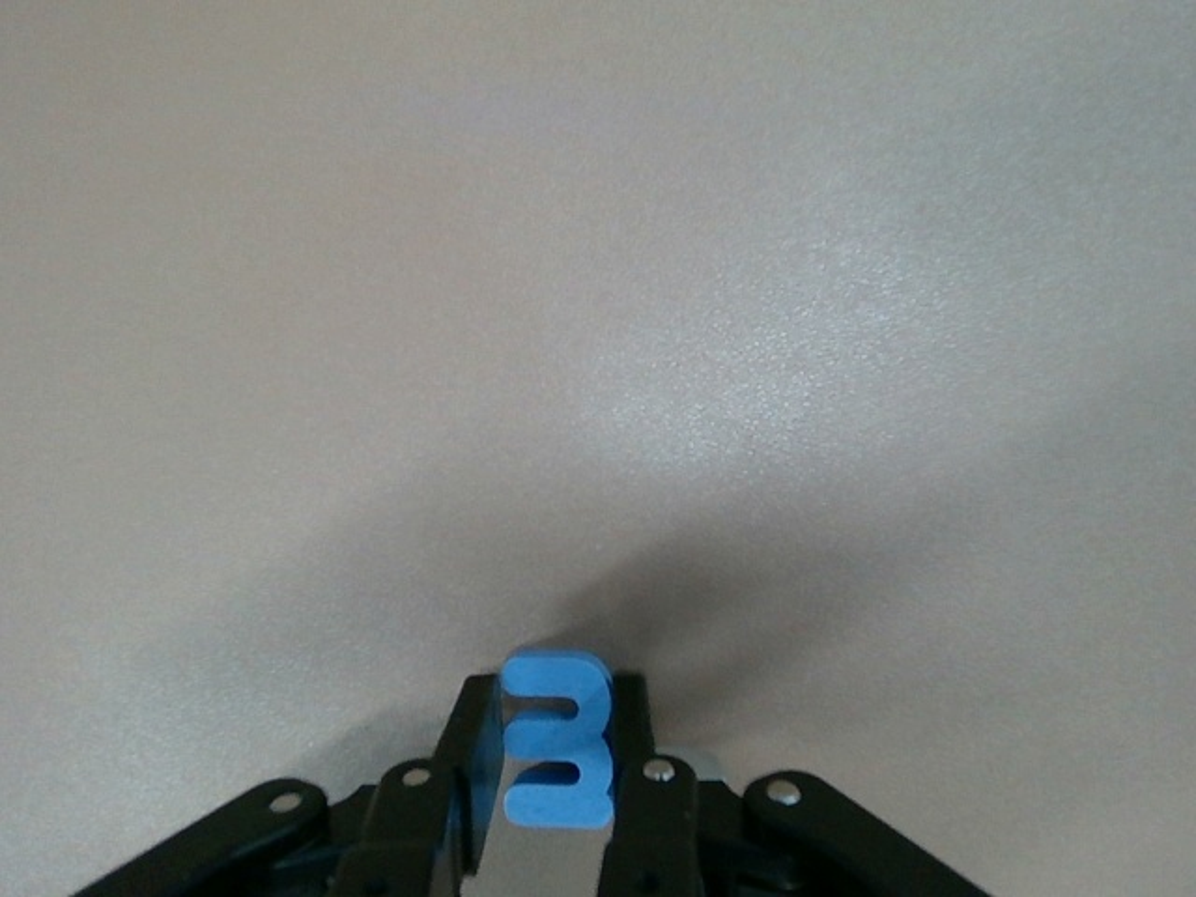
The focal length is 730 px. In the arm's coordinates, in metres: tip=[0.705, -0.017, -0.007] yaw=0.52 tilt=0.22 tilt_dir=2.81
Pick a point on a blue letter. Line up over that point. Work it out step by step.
Blue letter: at (555, 739)
Going straight down, the gripper lands at: (554, 714)
Error right in the picture ≈ 0.004 m
Error up in the picture ≈ 0.000 m
Picture right, in the arm's axes = (cos(yaw), sin(yaw)) = (cos(0.52), sin(0.52)) = (0.868, 0.497)
Picture up, in the arm's axes = (-sin(yaw), cos(yaw)) = (-0.497, 0.868)
Move = error right * picture right + error up * picture up = 0.004 * (0.868, 0.497) + 0.000 * (-0.497, 0.868) = (0.003, 0.002) m
Goal = tip + move = (0.705, -0.017) + (0.003, 0.002) = (0.708, -0.015) m
Distance to move = sqrt(0.003^2 + 0.002^2) = 0.004 m
Lined up already (within 0.02 m)? 0.004 < 0.02, so yes
